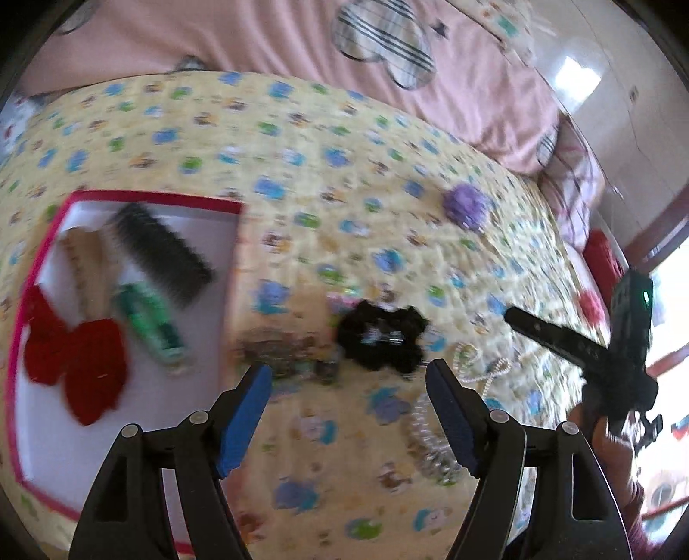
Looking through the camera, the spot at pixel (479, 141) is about 49.4 cm away.
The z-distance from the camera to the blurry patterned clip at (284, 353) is 21.1 cm.
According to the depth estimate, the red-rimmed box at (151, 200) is 19.2 cm from the camera.
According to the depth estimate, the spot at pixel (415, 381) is 22.3 cm from the camera.
